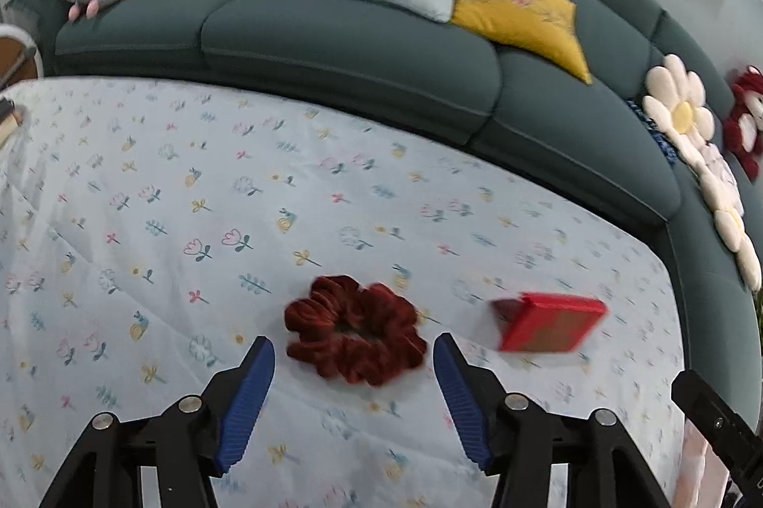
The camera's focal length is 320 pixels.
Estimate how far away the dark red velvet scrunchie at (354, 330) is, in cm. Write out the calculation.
Physical span ≈ 6.1 cm
Edges: (345, 381), (364, 285)
Apparent span = √((364 - 345)² + (381 - 285)²) = 98 px
Distance = focal length × physical span / apparent span = 320 × 6.1 / 98 = 19.9 cm
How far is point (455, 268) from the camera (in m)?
0.253
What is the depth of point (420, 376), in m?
0.206
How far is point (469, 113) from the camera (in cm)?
62.3
